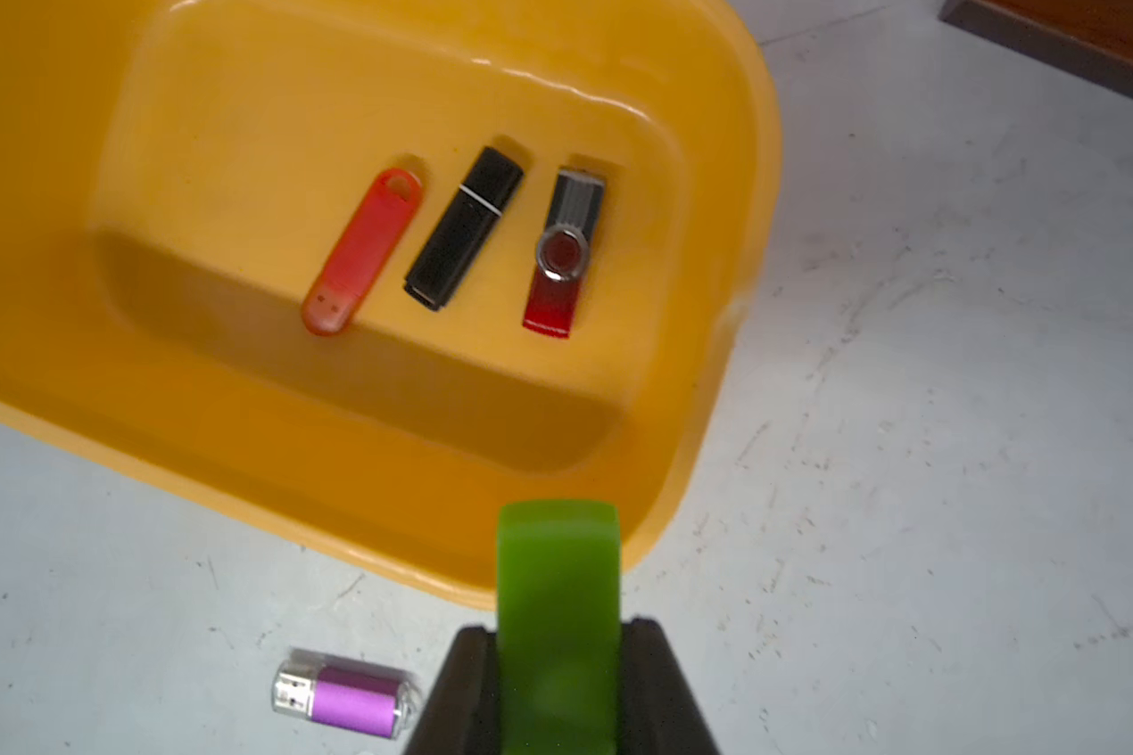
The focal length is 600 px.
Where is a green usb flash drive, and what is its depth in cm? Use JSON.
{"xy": [558, 561], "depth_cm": 8.2}
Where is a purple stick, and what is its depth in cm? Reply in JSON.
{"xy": [355, 701], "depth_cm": 21.8}
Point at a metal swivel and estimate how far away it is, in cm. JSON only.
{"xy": [564, 250], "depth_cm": 20.8}
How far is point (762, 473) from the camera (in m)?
0.21
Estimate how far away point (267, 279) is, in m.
0.23
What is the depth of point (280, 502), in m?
0.17
